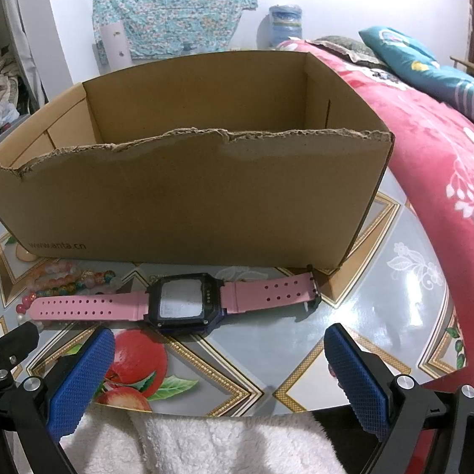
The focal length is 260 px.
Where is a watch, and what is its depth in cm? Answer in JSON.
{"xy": [189, 303], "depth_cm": 15.4}
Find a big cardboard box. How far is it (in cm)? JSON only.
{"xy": [252, 158], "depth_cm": 10.3}
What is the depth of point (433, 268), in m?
0.161
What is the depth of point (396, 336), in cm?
13.7
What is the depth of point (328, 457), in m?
0.106
